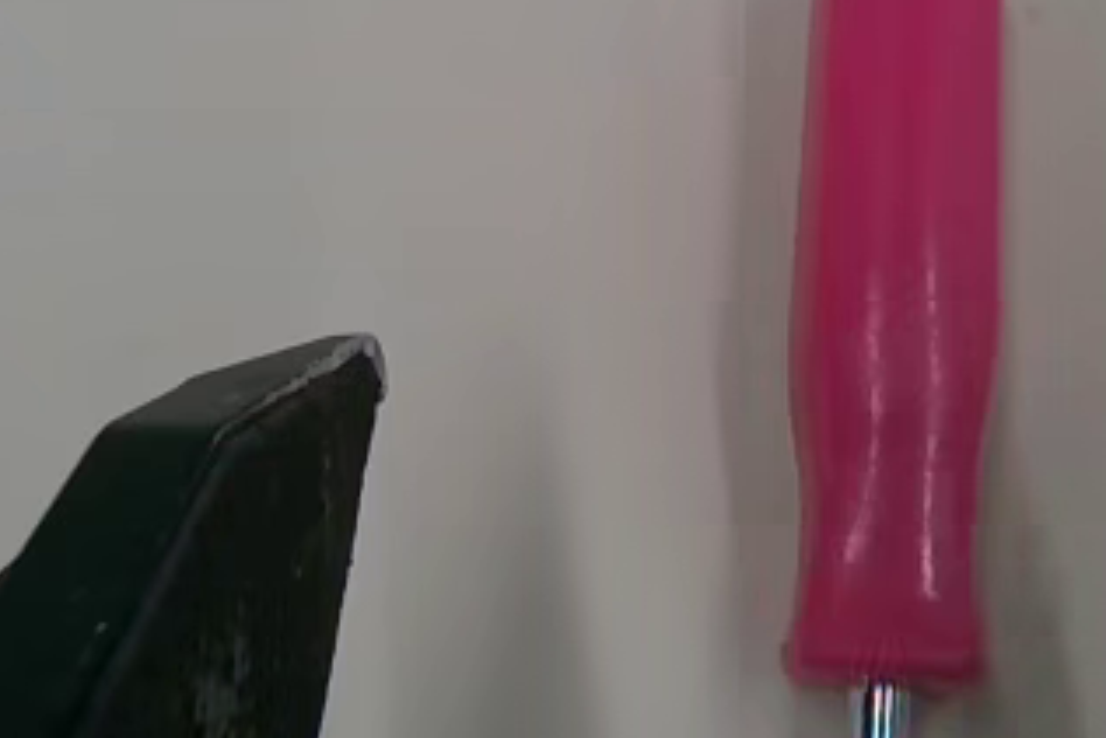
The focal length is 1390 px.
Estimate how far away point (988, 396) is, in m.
0.13
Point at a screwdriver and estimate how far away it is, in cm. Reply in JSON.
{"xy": [897, 253], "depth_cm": 13.2}
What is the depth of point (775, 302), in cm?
14.7
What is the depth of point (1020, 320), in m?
0.15
